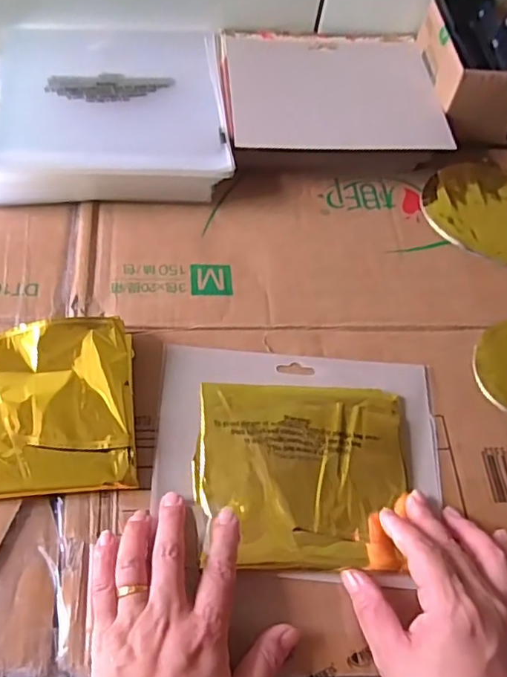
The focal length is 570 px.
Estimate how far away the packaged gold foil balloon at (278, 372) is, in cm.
39.9
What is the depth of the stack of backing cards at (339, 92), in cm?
55.1
